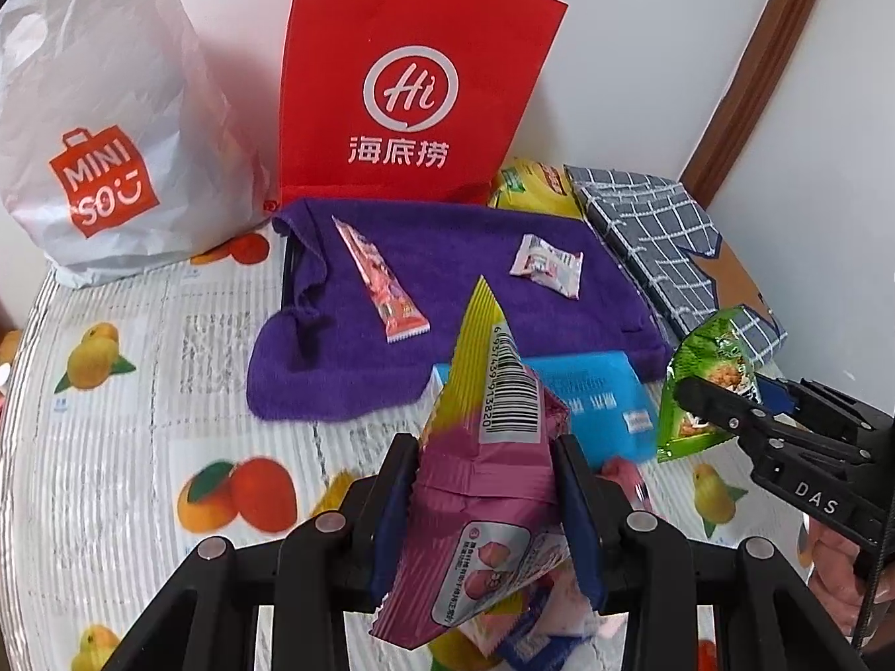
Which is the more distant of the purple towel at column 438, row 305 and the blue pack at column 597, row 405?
The purple towel.
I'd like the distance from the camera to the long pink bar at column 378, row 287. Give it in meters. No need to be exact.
0.33 meters.
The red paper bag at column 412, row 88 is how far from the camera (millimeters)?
299 millimeters.
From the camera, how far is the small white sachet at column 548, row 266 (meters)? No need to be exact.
0.41 meters.
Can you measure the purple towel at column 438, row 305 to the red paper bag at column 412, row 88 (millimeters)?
197 millimeters.
